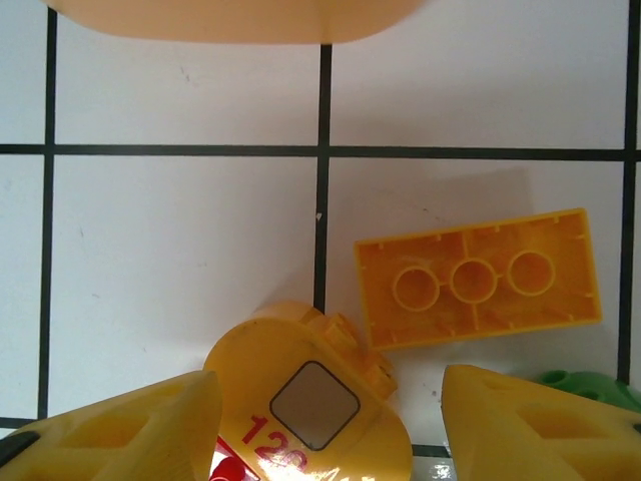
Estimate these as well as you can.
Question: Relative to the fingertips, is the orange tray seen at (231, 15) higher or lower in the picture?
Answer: Higher.

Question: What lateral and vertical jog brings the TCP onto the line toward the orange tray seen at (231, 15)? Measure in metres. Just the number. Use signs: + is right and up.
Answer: [-0.027, +0.081]

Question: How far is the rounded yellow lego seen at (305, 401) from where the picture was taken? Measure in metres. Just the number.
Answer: 0.103

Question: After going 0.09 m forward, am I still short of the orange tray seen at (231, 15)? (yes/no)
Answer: No.

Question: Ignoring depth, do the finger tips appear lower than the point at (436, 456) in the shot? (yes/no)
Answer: No.

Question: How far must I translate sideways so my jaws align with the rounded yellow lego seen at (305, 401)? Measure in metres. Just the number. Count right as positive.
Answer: -0.006

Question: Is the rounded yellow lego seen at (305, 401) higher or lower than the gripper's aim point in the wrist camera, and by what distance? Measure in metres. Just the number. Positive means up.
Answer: -0.010

